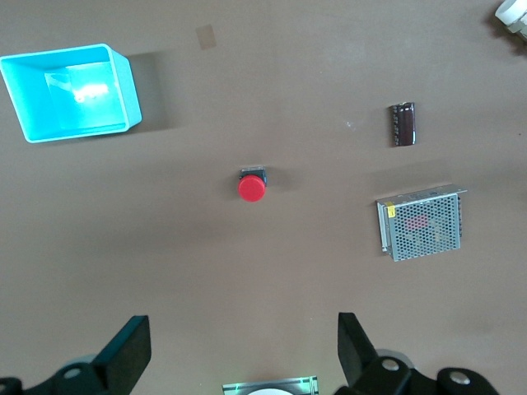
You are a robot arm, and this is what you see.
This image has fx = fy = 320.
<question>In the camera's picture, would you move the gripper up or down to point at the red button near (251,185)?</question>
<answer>Up</answer>
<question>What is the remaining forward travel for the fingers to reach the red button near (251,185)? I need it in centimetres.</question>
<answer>Around 28.7 centimeters</answer>
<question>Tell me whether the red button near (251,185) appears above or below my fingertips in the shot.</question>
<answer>Above</answer>
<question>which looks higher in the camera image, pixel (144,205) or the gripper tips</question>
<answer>Pixel (144,205)</answer>
